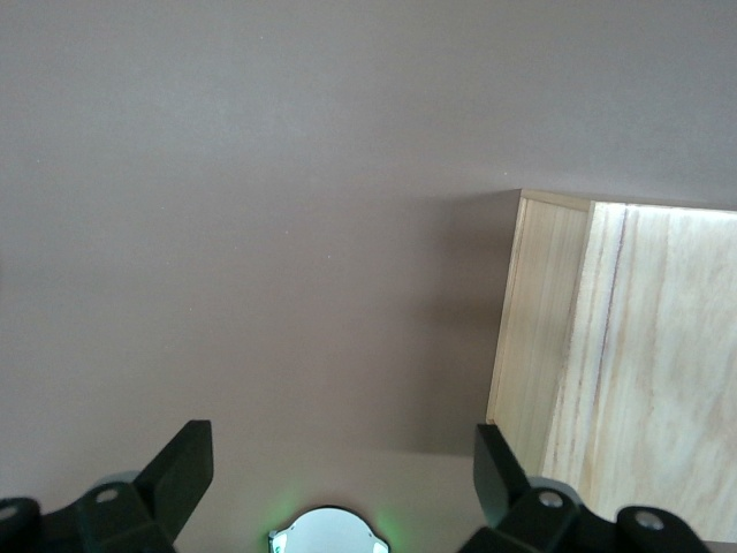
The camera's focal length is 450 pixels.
The gripper's remaining advance to be level with the box seen at (645, 369) is 26 cm.
In the left-right direction, the box seen at (645, 369) is displaced from the claw by 27 cm to the right.
